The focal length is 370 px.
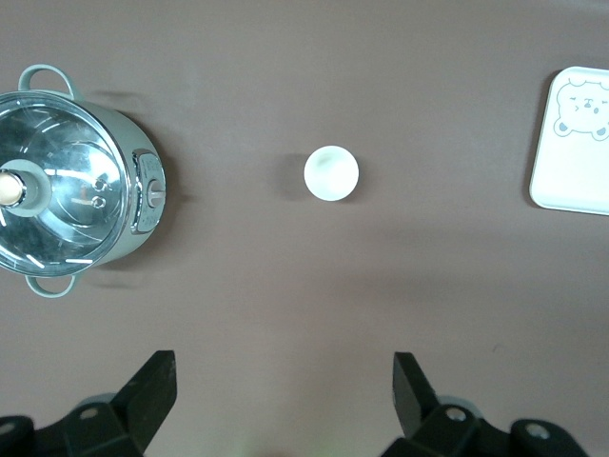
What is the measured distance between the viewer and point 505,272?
0.629 m

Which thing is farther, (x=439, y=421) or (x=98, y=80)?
(x=98, y=80)

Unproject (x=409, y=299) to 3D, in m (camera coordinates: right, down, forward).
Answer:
(0.177, 0.115, 0.637)

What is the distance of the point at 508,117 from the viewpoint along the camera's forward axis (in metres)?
0.589

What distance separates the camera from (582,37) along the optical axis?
570 mm

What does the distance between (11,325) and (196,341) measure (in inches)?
12.95

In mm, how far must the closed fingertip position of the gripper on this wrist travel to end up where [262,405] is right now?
569

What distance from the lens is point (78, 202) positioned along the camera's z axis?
53.2 centimetres

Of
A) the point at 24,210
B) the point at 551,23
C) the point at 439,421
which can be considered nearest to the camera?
the point at 439,421

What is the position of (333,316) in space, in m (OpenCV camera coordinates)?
(0.045, 0.146, 0.643)

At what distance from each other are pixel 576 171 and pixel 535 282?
193mm

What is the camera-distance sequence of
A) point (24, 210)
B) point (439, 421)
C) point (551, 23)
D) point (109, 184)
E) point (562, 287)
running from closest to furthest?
point (439, 421)
point (24, 210)
point (109, 184)
point (551, 23)
point (562, 287)

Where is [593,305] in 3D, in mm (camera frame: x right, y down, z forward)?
(498, 126, 637)

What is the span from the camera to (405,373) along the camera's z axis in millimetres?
129

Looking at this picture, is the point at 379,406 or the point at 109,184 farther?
the point at 379,406

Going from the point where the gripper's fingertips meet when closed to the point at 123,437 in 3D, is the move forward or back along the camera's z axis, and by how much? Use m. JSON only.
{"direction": "back", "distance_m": 0.074}

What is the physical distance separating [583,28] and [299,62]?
0.444 meters

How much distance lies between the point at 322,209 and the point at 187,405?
43.3 cm

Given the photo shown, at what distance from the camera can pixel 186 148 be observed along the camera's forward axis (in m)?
0.600

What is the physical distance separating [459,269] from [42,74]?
75.1cm

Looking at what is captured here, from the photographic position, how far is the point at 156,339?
65.1 centimetres

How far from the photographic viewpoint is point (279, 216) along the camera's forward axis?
61.6 centimetres

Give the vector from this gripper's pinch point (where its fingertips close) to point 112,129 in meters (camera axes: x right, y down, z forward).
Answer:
(-0.245, -0.197, 0.317)

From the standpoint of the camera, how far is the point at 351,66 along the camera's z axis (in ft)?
1.900

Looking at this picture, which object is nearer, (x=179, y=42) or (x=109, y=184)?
(x=109, y=184)

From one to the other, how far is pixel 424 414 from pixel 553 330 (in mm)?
674

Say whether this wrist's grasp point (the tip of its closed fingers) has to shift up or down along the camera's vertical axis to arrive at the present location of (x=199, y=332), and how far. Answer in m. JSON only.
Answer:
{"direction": "down", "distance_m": 0.114}
